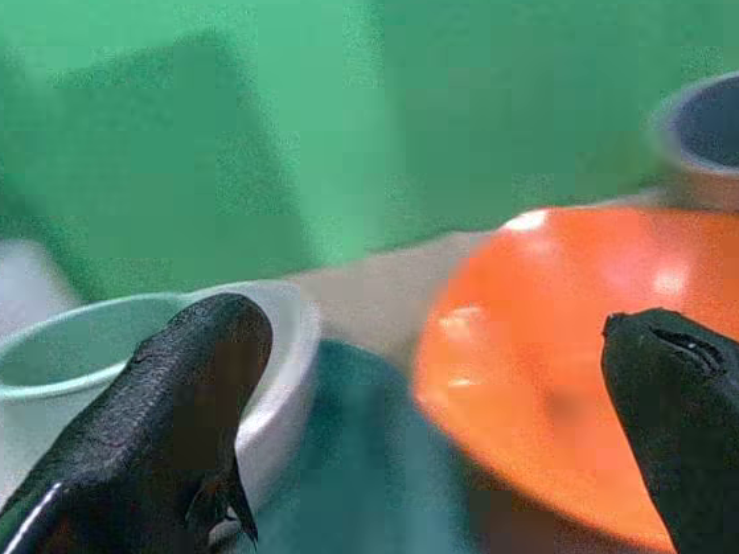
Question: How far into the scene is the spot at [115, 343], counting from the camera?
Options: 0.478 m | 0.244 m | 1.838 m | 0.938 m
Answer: 0.244 m

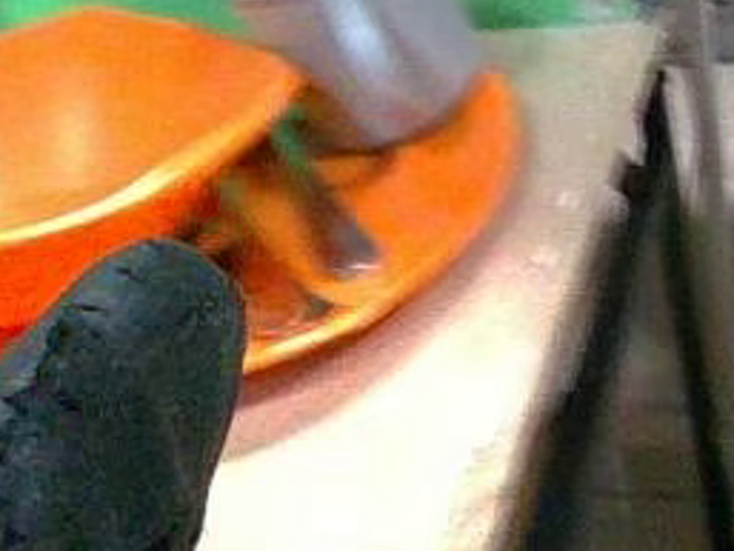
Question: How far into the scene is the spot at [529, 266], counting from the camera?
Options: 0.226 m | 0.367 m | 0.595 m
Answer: 0.367 m

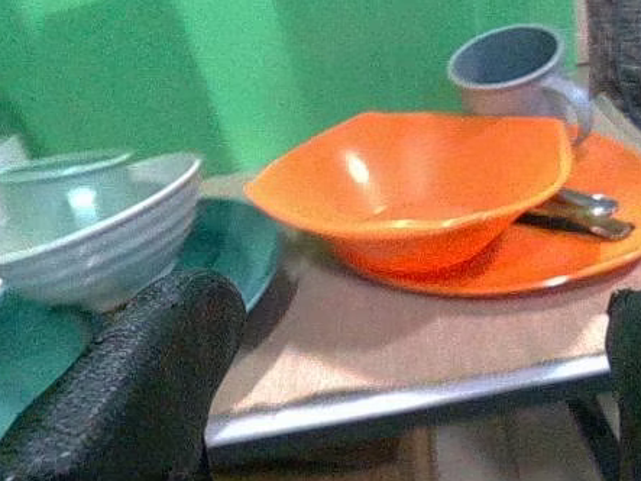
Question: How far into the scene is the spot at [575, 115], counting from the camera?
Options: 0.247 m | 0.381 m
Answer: 0.381 m

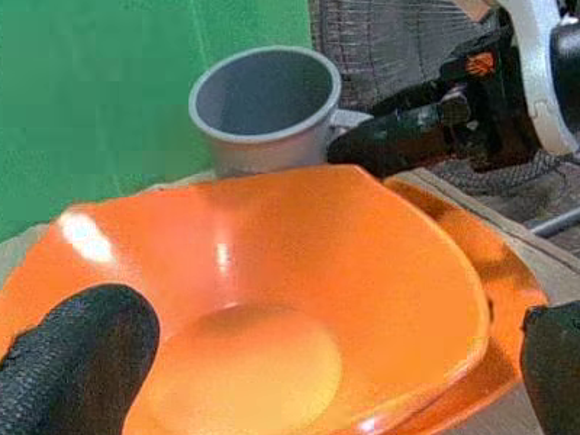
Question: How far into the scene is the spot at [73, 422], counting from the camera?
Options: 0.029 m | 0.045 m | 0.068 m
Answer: 0.068 m

